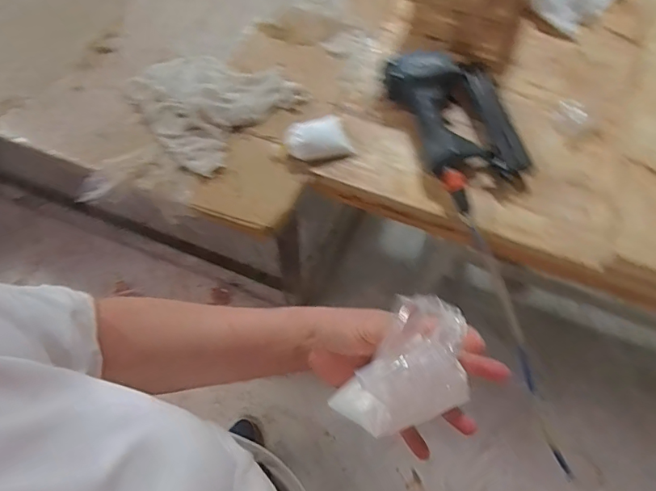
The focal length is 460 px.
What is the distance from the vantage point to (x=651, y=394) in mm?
1319

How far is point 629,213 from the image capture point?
25.55 inches

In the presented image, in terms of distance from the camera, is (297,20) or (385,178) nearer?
(385,178)

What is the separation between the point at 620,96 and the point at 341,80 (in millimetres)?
444

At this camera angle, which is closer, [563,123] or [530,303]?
[563,123]

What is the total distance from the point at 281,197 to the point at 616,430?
124.3 cm

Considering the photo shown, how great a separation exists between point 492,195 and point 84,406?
23.35 inches

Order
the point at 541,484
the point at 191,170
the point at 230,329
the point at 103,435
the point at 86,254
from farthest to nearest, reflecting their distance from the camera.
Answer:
the point at 86,254 > the point at 541,484 > the point at 191,170 > the point at 230,329 > the point at 103,435

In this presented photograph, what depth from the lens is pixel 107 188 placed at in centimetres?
66.8

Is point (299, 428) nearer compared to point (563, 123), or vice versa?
point (563, 123)

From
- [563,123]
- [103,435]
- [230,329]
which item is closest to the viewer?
[103,435]

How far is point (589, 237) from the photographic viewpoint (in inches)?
25.13

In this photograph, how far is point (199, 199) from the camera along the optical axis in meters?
0.648

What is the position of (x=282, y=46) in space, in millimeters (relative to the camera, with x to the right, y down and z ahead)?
(-79, -344, 801)

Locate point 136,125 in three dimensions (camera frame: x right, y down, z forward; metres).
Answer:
(-0.294, -0.184, 0.710)

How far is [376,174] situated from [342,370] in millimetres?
382

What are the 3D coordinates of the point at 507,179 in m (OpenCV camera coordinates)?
(0.268, -0.098, 0.692)

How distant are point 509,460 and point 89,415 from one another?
1294 mm

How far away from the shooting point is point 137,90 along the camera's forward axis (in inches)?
28.15

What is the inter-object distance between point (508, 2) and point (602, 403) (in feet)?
3.820

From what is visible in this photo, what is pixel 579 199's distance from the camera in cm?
69.4

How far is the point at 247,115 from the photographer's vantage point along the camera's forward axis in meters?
0.713

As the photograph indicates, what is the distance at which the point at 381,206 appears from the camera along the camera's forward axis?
68.2cm
